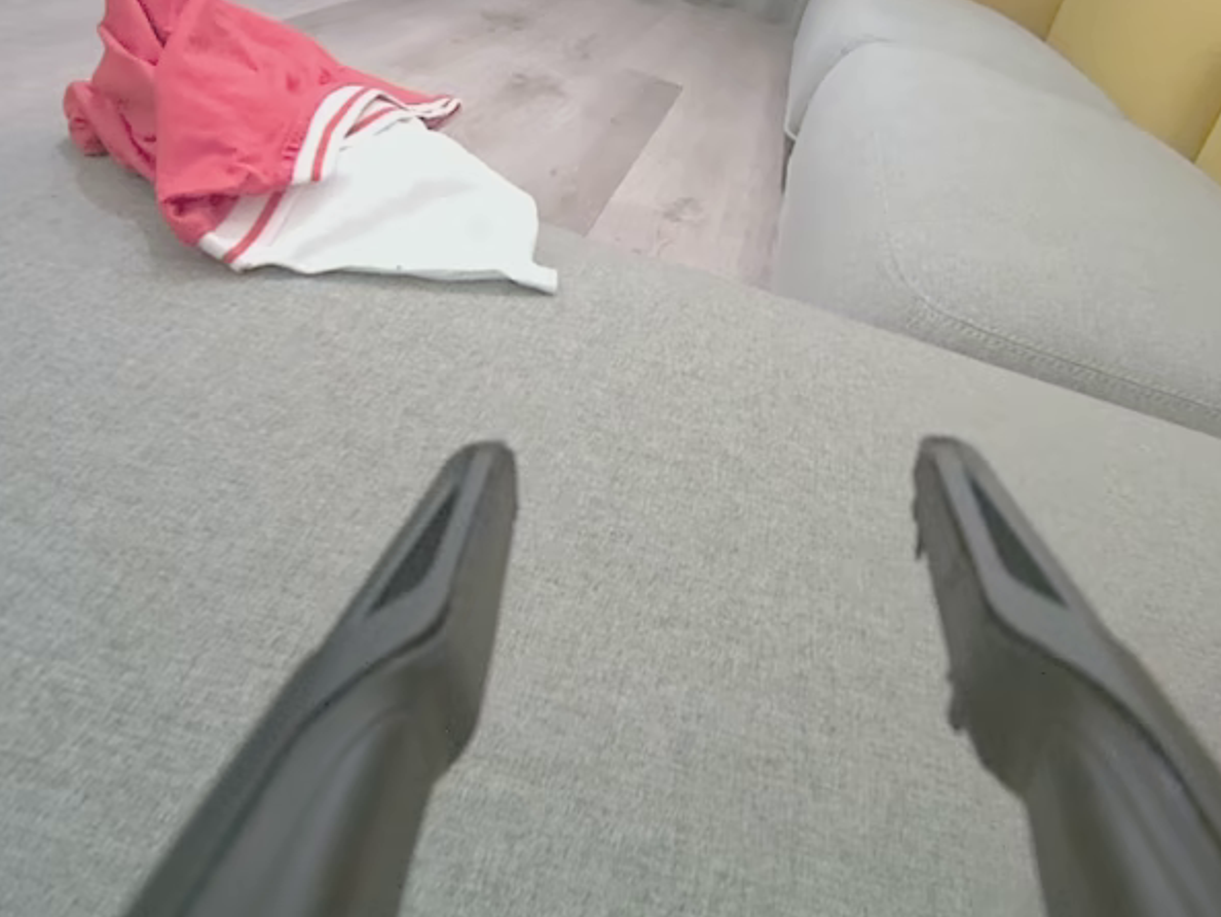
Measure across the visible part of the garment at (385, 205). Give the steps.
Physical span ≈ 18.9 cm
Opposite edges: (106, 58), (547, 291)
Span in pixels = √((547 − 106)² + (291 − 58)²) = 499 px
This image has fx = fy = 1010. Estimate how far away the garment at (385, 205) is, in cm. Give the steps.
Distance = focal length × physical span / span in pixels = 1010 × 18.9 / 499 = 38.3 cm
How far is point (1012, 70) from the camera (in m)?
1.66
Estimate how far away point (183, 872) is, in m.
0.06
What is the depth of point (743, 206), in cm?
176.7
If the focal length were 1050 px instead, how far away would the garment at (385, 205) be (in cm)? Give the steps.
Distance = focal length × physical span / span in pixels = 1050 × 18.9 / 499 = 39.8 cm
